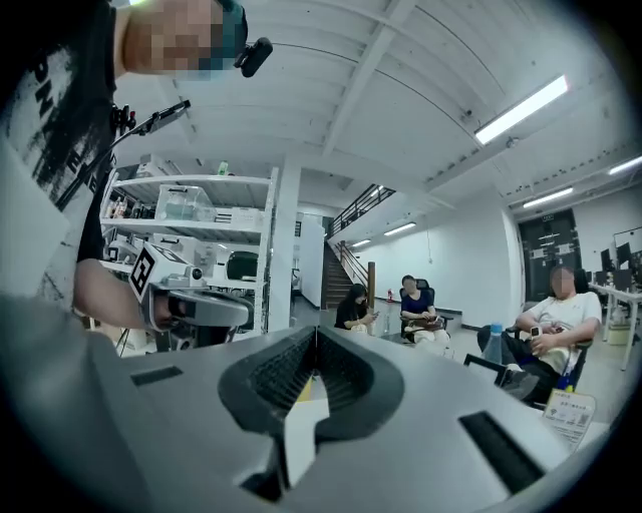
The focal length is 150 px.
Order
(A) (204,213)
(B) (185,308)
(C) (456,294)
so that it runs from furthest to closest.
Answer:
(C) (456,294)
(A) (204,213)
(B) (185,308)

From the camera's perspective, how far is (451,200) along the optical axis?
8.648 feet

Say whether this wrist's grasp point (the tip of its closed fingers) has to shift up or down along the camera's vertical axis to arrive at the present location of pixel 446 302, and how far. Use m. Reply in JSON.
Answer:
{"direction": "down", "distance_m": 1.093}

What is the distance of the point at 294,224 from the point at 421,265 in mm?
3817

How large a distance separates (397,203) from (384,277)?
2.887 metres

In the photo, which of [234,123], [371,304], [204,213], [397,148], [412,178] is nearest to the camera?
[204,213]

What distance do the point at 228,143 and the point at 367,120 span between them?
187.0cm

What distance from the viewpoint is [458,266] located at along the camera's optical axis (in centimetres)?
270.9

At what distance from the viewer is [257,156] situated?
72.76 inches

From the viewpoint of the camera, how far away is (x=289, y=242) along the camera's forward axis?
162.1 centimetres

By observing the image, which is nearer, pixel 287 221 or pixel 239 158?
pixel 287 221

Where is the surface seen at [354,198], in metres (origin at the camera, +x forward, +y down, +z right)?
(5.683, -2.193, 1.397)

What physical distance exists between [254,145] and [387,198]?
3209 millimetres

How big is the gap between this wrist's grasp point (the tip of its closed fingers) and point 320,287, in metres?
3.692

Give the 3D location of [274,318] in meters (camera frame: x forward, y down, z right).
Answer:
(1.454, 0.654, -0.458)

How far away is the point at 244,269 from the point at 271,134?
6.032 feet

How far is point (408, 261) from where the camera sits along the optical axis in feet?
13.877

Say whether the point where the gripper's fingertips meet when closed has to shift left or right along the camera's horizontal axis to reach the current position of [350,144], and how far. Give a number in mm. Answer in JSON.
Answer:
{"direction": "right", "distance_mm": 453}

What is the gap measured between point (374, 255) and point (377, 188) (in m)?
2.676

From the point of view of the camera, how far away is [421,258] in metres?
3.762

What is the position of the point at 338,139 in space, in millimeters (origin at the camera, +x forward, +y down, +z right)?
(1784, -1579, 268)

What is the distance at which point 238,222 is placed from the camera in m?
1.261

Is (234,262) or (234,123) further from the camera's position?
(234,123)

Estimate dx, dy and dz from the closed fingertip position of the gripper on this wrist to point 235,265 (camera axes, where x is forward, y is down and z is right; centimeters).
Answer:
(110.1, 3.8, -71.4)

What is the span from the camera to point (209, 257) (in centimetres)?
132.2

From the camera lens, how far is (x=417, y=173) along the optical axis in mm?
2210
